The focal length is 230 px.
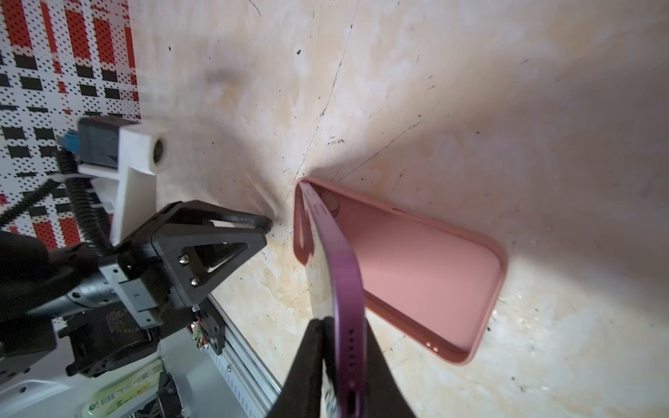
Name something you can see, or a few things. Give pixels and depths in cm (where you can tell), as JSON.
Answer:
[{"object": "case", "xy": [427, 275], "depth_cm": 14.0}, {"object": "phone", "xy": [347, 275]}]

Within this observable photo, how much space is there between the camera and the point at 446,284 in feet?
0.440

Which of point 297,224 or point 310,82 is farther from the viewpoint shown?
point 297,224

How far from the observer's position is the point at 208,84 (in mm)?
275

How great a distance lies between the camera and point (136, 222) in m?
0.192

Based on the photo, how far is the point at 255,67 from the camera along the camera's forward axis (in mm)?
214

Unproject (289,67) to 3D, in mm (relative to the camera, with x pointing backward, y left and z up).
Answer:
(-188, 40, 103)

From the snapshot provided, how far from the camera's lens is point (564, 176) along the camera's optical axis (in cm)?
9.8

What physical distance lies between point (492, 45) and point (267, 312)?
29.9cm

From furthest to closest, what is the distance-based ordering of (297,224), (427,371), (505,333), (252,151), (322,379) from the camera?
1. (252,151)
2. (297,224)
3. (427,371)
4. (505,333)
5. (322,379)

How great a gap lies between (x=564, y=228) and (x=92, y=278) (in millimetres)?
312

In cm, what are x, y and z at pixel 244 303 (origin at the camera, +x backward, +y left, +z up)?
(-31.6, 12.8, -12.5)

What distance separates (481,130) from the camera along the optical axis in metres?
0.113

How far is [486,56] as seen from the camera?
4.21 inches

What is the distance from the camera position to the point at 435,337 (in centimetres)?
14.2

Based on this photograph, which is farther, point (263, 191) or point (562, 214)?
point (263, 191)

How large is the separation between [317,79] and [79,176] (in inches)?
6.99
